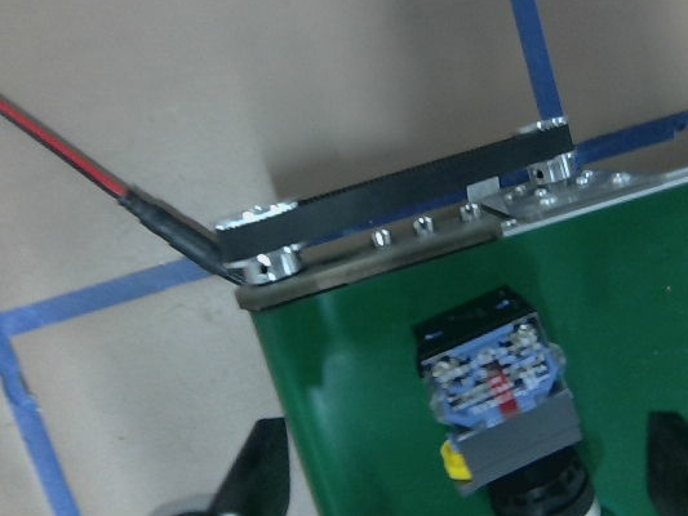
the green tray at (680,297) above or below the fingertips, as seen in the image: above
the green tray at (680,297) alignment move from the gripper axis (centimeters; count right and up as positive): (7.1, 2.8)
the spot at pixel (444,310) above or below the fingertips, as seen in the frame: above
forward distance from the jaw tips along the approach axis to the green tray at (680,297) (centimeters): 3.2
